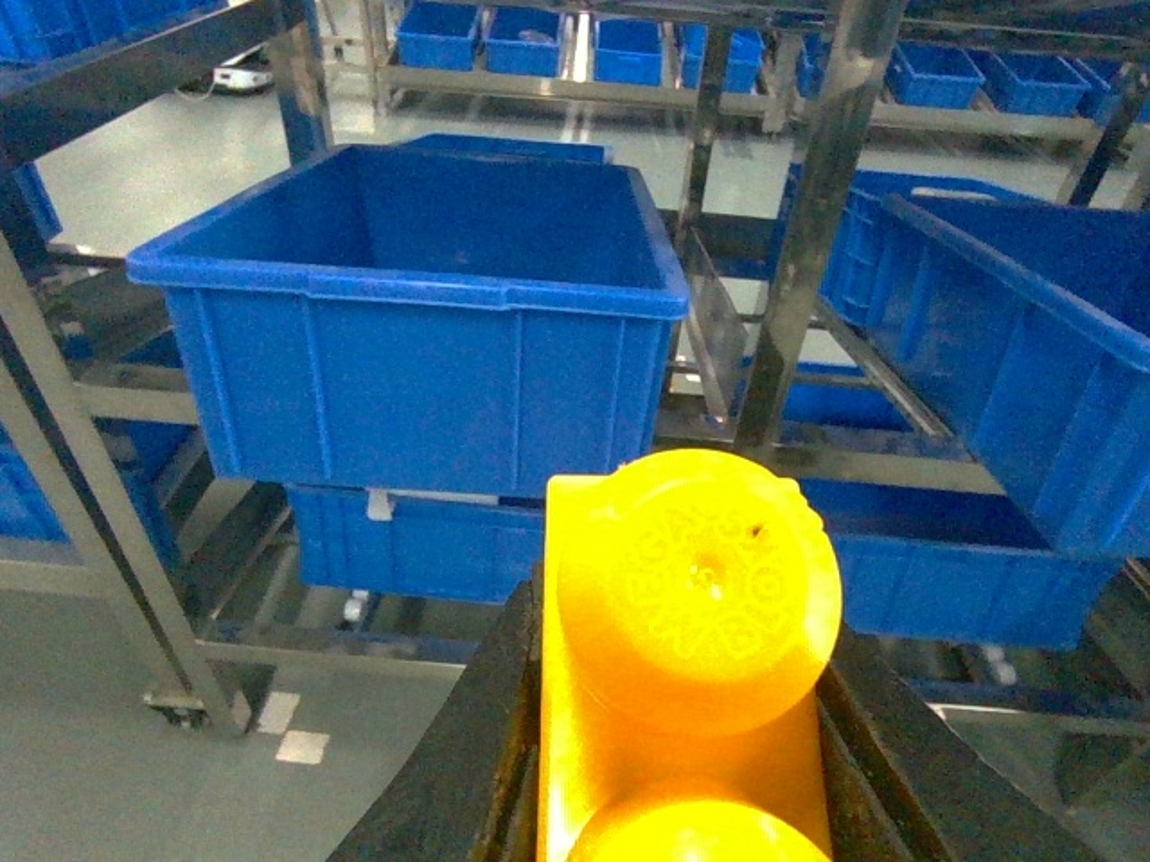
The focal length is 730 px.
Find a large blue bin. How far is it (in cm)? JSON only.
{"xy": [415, 315], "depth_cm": 47.2}
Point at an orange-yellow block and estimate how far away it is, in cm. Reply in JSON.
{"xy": [692, 620], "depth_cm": 6.8}
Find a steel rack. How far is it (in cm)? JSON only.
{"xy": [809, 200], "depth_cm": 54.3}
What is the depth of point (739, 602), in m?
0.069
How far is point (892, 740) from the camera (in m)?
0.069
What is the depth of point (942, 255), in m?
0.740
